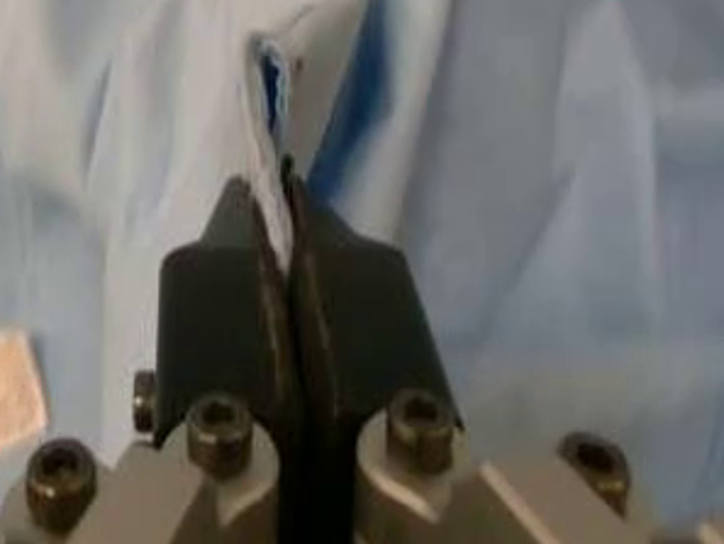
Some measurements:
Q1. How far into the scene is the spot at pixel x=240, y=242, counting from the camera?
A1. Somewhere near 12 centimeters.

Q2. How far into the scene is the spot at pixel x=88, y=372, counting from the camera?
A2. Somewhere near 22 centimeters.

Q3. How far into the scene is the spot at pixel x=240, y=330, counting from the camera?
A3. Somewhere near 11 centimeters.

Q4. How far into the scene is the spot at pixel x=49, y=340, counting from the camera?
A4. Somewhere near 23 centimeters.

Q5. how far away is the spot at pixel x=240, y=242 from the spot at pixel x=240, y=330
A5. I get 2 centimeters.

